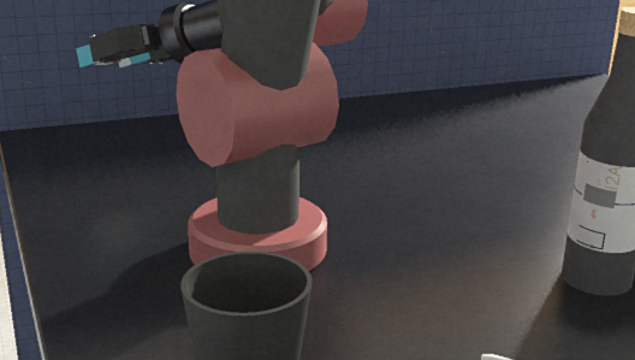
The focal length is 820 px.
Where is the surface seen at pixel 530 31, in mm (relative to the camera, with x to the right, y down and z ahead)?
(333, -231, 1254)

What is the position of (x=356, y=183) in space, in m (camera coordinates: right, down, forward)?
(0.042, 0.004, 0.876)

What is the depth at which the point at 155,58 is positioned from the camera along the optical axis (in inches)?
36.06

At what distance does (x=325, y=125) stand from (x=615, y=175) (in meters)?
0.235

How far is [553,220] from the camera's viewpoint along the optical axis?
79.7cm

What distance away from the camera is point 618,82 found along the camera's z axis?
61.4 cm

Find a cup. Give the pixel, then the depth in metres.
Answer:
(247, 344), 0.469 metres

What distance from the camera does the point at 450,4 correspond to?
3.870ft

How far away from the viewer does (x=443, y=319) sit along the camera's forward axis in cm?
62.8

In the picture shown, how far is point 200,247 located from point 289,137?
118 millimetres

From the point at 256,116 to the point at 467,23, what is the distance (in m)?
0.666

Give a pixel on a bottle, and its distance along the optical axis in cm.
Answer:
(616, 165), 62.1 cm

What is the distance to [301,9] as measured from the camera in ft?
1.961

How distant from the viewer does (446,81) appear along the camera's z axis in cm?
122.6

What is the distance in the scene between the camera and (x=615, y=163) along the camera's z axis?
24.45 inches
